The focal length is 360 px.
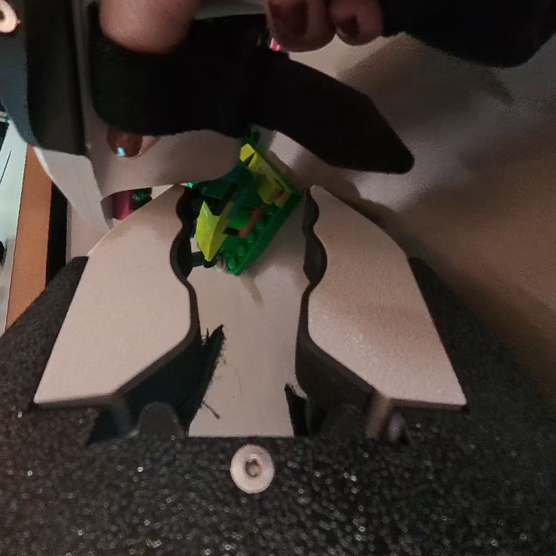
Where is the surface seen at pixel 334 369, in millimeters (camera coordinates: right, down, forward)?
(10, 16, 73)

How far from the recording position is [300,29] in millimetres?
81

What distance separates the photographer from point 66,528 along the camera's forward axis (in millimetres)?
48

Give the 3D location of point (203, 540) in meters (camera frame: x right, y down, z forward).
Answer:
(-0.009, 0.030, 0.049)

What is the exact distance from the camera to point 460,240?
0.352 feet

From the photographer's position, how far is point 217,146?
4.24 inches

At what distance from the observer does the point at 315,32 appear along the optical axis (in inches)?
3.33

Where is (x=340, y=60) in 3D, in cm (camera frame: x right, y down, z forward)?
(2.6, -9.1, 13.9)

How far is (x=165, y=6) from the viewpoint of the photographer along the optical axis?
61 millimetres

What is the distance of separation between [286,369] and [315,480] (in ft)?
0.32

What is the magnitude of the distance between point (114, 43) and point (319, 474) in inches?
3.43

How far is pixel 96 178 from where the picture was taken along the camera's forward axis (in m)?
0.10

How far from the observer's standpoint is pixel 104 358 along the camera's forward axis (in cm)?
6.9

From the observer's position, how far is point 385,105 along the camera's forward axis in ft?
0.41

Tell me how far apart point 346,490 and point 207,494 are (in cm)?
1.8
